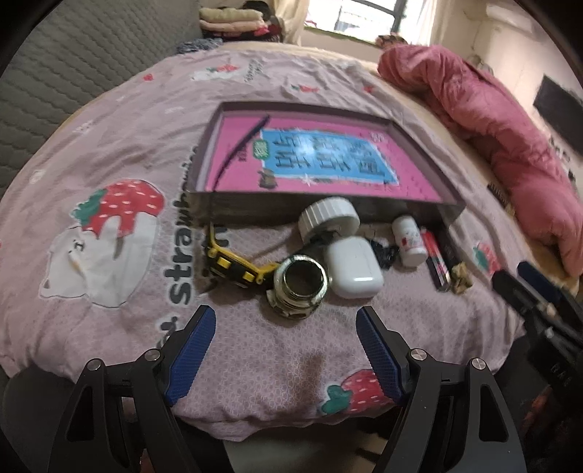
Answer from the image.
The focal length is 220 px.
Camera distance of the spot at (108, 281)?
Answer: around 5.7 inches
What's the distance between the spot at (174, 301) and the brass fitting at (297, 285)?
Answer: around 3.5 inches
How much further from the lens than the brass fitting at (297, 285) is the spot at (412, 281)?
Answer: around 1.7 inches
